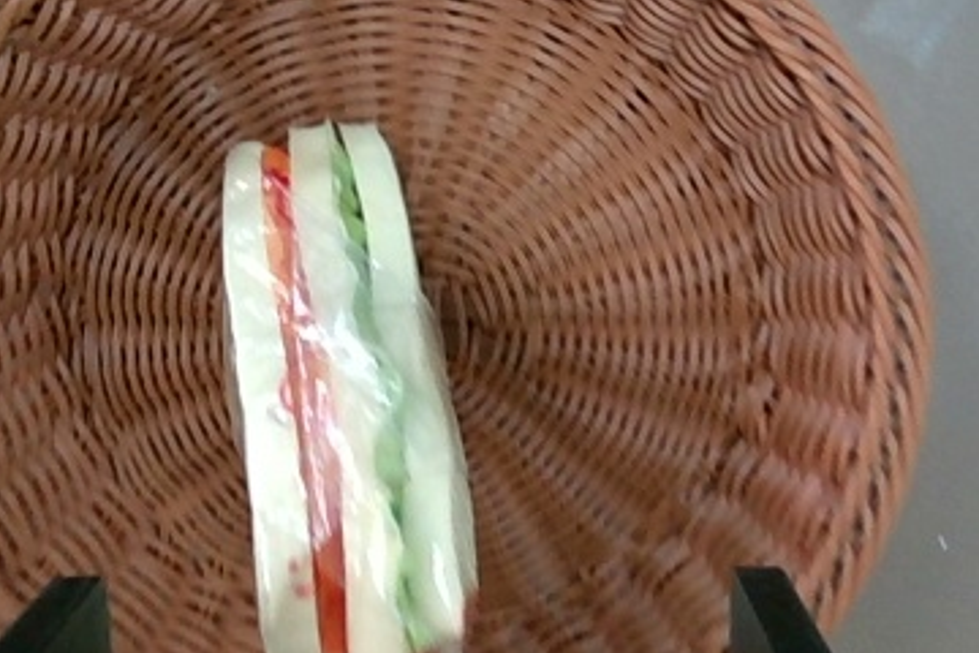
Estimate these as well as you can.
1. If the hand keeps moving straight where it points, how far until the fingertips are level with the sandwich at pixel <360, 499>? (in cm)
about 7.8 cm
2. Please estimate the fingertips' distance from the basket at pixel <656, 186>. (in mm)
about 183 mm
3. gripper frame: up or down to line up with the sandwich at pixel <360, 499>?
down
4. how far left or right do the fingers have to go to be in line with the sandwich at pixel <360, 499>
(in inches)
left 0.7 in
